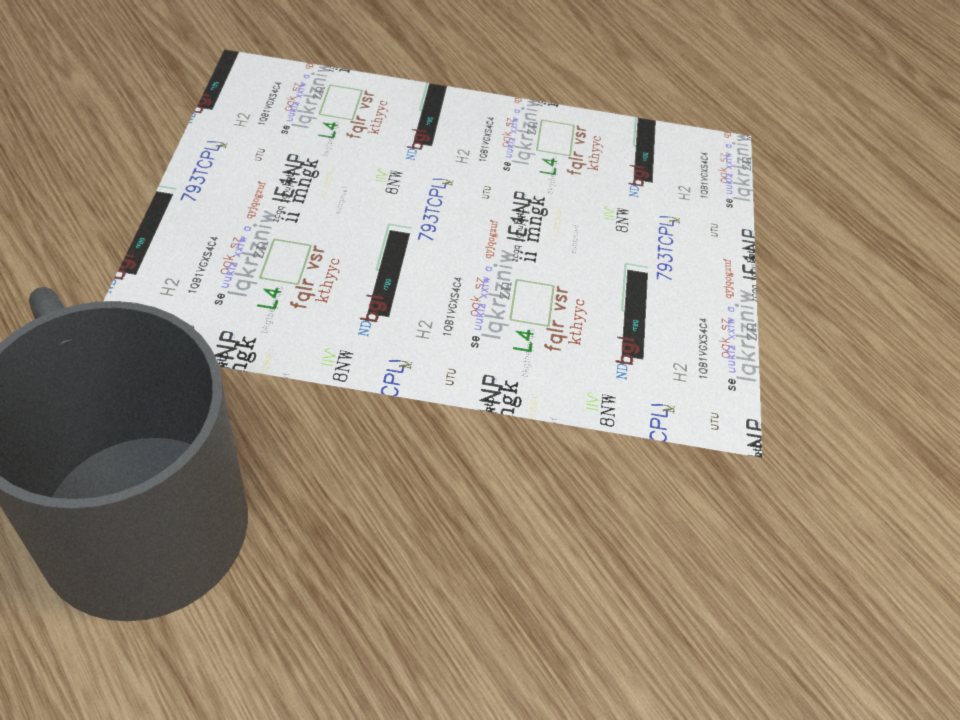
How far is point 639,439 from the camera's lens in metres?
0.431

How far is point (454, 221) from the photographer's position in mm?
497

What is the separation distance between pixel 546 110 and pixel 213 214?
0.191m

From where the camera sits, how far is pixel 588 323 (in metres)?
0.466

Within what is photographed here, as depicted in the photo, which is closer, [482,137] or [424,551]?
[424,551]

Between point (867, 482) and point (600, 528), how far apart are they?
0.396 feet

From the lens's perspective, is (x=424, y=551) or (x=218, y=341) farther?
(x=218, y=341)

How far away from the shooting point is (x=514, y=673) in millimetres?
366

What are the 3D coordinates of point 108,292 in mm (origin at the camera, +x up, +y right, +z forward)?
(30, -167, 451)

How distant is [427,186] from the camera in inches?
20.06

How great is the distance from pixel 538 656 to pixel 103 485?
0.180 m

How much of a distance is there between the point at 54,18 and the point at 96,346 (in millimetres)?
299

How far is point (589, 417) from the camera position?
0.435 metres

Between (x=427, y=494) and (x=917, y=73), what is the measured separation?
0.416 m

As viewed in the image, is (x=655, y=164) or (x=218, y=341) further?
(x=655, y=164)

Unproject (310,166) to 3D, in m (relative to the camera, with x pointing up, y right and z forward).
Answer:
(0.099, -0.086, 0.510)

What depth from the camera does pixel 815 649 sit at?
0.382 meters

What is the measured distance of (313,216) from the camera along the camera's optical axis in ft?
1.608

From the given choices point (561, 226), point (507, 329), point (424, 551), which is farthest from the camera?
point (561, 226)

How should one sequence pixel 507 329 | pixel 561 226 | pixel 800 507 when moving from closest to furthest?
pixel 800 507, pixel 507 329, pixel 561 226

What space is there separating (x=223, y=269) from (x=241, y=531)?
0.460 feet

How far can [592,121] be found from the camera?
0.551 meters

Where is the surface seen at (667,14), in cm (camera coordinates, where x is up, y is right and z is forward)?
(21.3, 11.6, 61.7)
